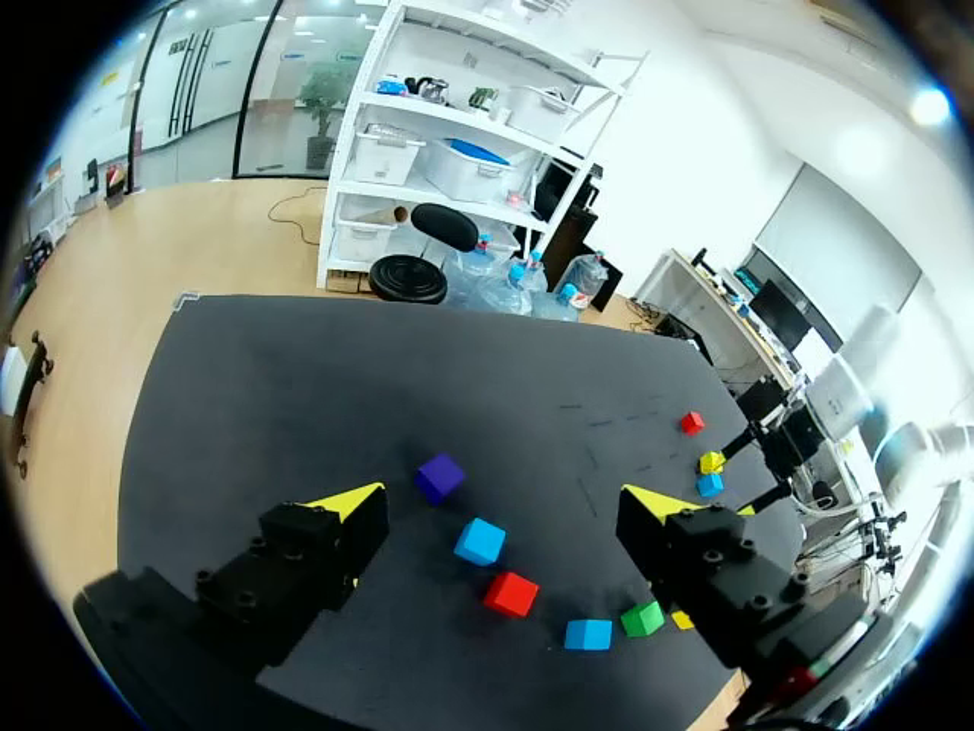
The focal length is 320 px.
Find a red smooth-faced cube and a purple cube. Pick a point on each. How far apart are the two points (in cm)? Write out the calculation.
Red smooth-faced cube: at (512, 594), depth ≈ 20.7 cm
Purple cube: at (437, 478), depth ≈ 25.4 cm
Difference across the image ≈ 10.5 cm
Depth difference = 25.4 - 20.7 = 4.7 cm
Total distance = sqrt(difference across the image^2 + depth difference^2) = sqrt(10.5^2 + 4.7^2) = 11.5 cm
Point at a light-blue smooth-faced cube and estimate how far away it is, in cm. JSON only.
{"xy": [708, 483], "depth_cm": 40.8}
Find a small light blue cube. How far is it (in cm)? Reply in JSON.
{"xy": [481, 539], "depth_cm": 23.1}
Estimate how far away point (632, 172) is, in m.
1.882
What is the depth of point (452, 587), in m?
0.220
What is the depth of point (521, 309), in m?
1.299
